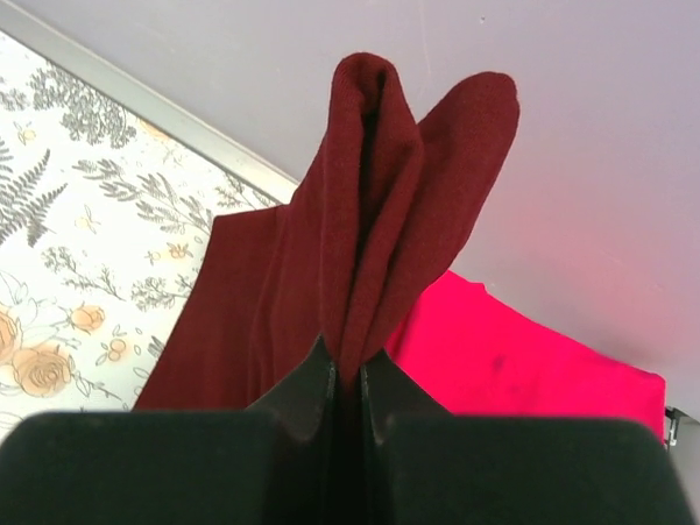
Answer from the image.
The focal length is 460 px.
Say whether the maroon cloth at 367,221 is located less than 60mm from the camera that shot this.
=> No.
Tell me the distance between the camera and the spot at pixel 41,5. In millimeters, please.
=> Approximately 328mm.
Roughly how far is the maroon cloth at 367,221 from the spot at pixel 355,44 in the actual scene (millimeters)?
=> Approximately 157mm.
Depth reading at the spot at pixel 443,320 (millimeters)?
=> Approximately 315mm.
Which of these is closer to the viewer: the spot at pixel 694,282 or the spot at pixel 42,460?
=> The spot at pixel 42,460.
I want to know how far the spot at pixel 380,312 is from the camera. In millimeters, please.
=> Approximately 106mm.
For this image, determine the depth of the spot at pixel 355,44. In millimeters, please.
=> Approximately 233mm.
